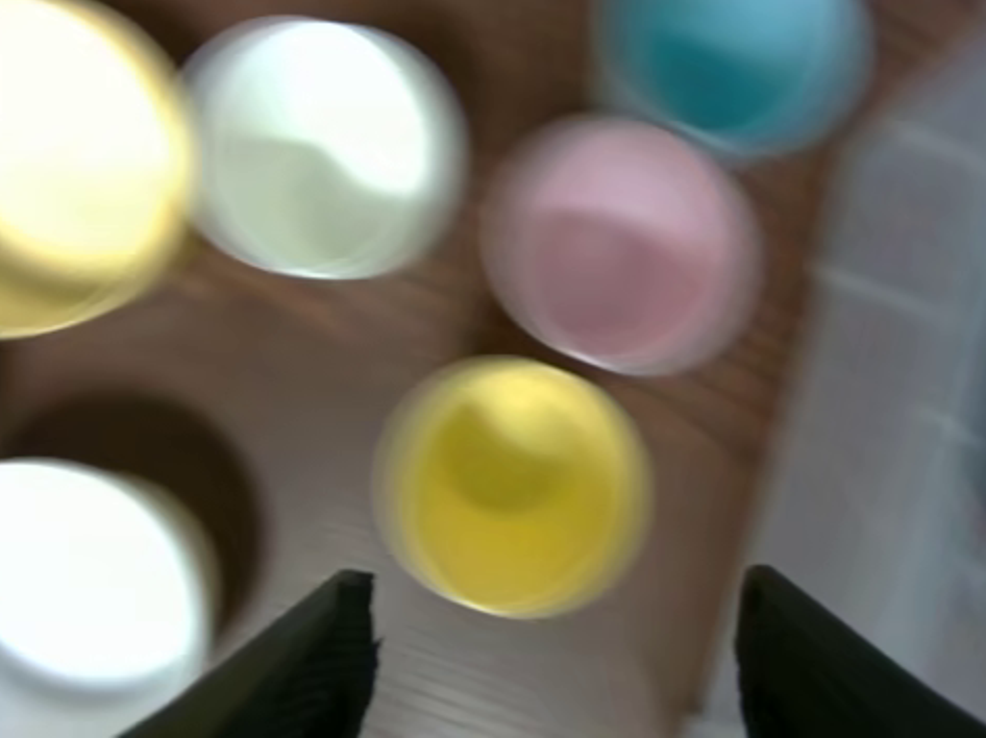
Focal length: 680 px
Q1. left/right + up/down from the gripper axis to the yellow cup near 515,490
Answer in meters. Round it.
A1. left: 0.01 meters, down: 0.08 meters

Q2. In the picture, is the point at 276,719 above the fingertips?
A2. no

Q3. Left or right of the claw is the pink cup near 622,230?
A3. right

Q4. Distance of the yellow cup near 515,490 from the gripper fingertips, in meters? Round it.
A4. 0.15 meters

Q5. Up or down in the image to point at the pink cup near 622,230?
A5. up

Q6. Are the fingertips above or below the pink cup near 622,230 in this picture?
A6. below

